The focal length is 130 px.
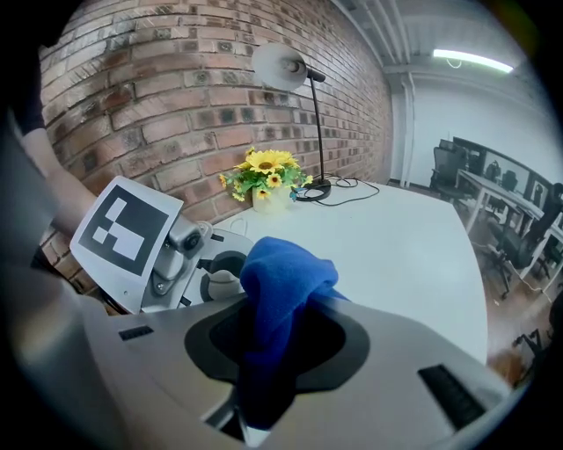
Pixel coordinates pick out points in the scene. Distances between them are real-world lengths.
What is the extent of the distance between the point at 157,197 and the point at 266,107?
17.85 inches

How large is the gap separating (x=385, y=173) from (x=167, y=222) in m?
3.076

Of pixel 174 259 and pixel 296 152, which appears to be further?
pixel 296 152

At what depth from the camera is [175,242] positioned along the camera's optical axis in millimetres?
87

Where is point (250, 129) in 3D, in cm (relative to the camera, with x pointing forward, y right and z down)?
(35.2, -9.0, -28.9)

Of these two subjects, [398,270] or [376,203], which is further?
[376,203]

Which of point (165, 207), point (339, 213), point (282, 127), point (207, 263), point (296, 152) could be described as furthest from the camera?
point (296, 152)

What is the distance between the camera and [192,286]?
10.1 cm

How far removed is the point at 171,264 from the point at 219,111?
393 mm

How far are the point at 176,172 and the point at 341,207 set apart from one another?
0.446 meters

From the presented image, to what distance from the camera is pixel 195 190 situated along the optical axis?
1.029 ft

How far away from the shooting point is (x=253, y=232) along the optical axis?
0.311 m

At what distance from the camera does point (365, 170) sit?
3.780 ft

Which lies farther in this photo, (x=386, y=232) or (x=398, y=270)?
(x=386, y=232)

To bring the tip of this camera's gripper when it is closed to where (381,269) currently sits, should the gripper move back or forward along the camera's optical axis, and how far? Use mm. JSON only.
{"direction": "forward", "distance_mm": 65}

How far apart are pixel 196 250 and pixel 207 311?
2.58 inches

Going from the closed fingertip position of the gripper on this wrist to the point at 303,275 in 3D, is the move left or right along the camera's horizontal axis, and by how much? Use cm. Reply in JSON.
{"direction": "right", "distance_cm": 2.2}

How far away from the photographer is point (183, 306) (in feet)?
0.293

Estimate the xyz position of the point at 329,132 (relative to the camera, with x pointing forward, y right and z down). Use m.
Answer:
(0.605, 0.266, -0.491)

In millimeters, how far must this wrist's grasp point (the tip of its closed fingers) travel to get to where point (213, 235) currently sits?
80

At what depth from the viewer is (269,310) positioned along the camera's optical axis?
0.235 feet

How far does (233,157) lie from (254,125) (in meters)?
0.129

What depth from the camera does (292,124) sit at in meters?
0.444

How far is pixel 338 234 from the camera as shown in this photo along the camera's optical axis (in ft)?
0.859

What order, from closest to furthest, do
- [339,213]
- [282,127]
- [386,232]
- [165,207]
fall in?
[165,207] → [386,232] → [339,213] → [282,127]

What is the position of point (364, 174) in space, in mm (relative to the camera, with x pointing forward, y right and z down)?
(1168, 861, -501)

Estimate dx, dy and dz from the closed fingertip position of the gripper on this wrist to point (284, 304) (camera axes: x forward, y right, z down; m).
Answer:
(-0.034, 0.010, -0.005)
